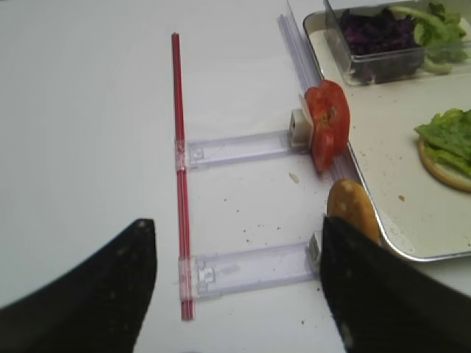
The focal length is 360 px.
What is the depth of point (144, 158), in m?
0.417
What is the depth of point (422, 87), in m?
0.454
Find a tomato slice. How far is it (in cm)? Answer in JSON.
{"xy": [322, 146], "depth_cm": 36.0}
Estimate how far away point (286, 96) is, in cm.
46.1
